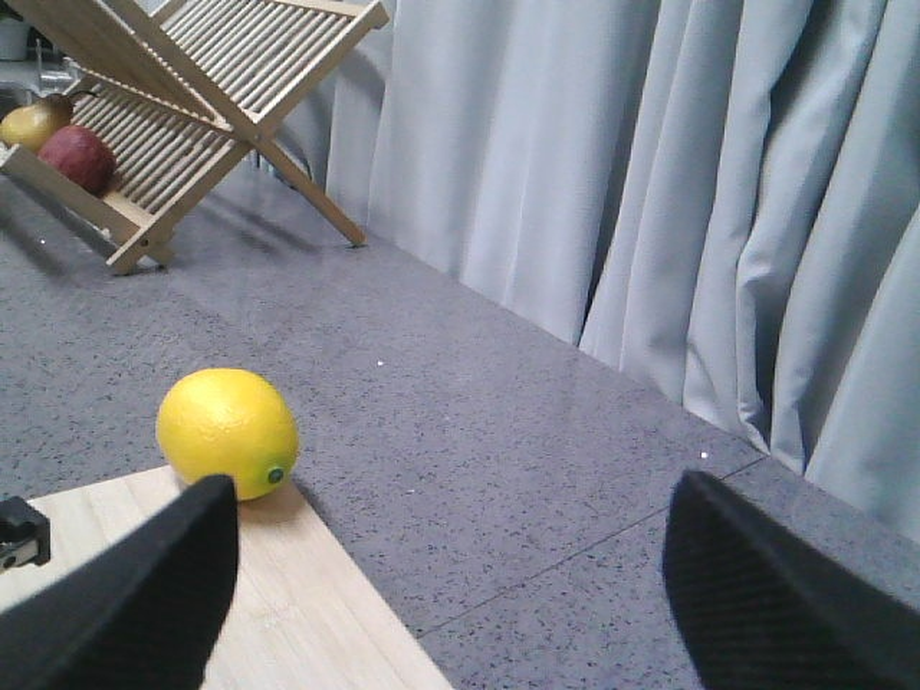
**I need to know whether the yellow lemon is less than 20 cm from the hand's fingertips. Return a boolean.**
false

